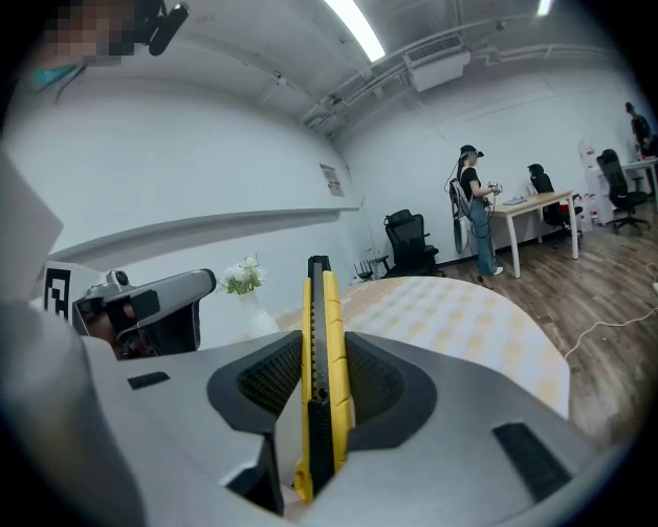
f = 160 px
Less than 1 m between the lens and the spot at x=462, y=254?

No.

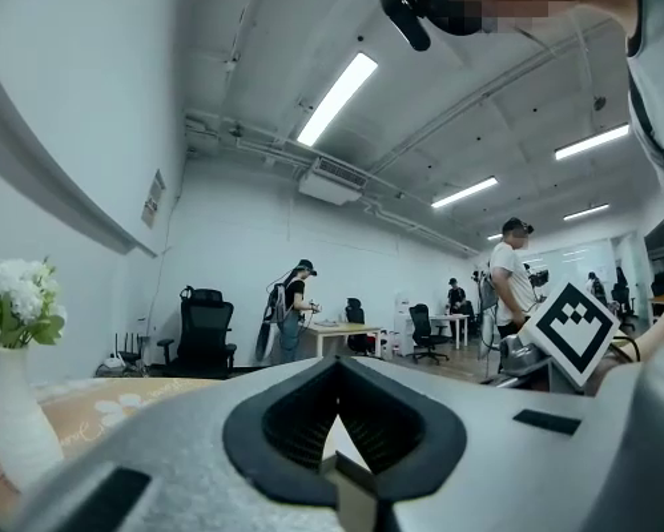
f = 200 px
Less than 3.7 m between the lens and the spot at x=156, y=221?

Yes.

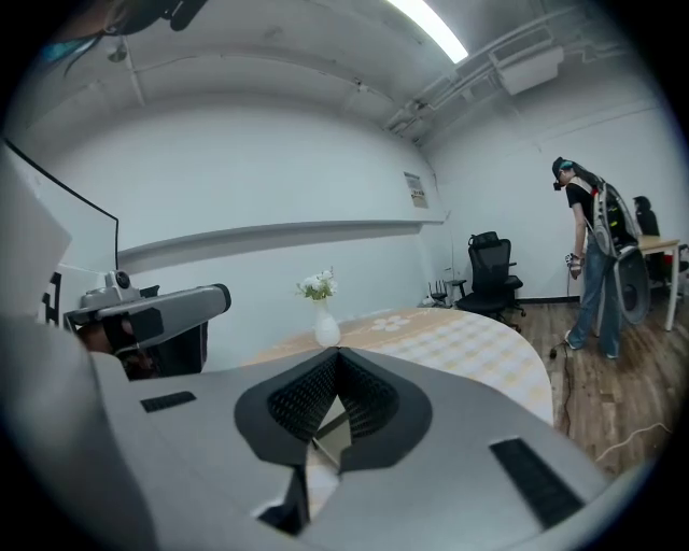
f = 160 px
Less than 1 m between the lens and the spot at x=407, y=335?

Yes.

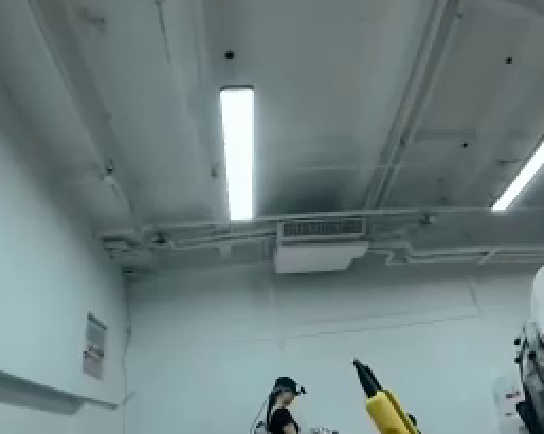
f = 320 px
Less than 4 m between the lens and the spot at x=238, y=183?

Yes.

